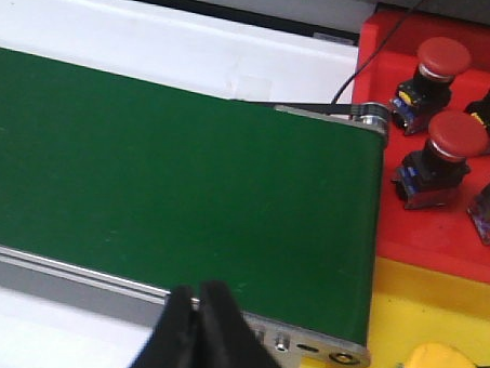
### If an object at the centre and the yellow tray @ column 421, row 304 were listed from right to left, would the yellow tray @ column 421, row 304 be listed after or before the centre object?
Before

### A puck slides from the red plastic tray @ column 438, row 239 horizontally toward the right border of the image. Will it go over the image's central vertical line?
No

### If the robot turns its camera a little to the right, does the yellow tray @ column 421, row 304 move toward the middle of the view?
Yes

